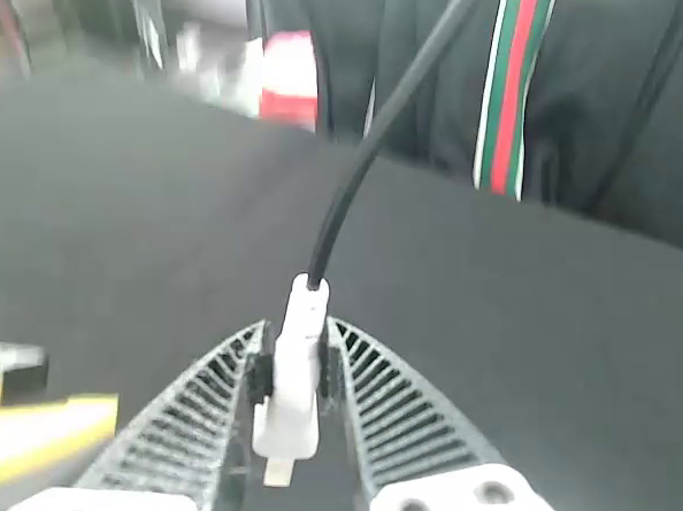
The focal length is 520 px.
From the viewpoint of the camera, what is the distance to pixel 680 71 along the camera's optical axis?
416 millimetres

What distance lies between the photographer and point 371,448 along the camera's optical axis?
0.292 feet

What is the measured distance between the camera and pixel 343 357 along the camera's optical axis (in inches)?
4.39

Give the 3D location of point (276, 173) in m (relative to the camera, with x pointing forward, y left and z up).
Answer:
(0.452, 0.057, 0.071)

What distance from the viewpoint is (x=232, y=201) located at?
423mm

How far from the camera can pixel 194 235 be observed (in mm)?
392

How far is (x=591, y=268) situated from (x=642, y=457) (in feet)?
0.472

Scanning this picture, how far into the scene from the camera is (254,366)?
112 millimetres

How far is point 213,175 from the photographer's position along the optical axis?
446 mm

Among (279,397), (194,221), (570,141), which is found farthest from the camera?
(570,141)

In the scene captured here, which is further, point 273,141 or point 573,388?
point 273,141

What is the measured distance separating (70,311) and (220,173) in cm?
17.0

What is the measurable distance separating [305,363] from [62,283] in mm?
296

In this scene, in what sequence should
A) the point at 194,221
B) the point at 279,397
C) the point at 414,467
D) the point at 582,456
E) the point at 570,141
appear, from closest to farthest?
the point at 414,467 < the point at 279,397 < the point at 582,456 < the point at 194,221 < the point at 570,141

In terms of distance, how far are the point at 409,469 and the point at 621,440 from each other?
0.267m

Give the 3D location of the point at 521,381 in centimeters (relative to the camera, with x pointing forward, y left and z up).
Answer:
(32.1, -10.9, -7.7)

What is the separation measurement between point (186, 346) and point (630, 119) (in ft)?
1.326

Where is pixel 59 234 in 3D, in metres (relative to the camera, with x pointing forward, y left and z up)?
(0.385, 0.210, 0.015)

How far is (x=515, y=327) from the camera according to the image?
34.9cm

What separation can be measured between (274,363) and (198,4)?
179.7 cm

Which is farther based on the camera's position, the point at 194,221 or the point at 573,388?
the point at 194,221

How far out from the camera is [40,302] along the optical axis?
34.0 cm
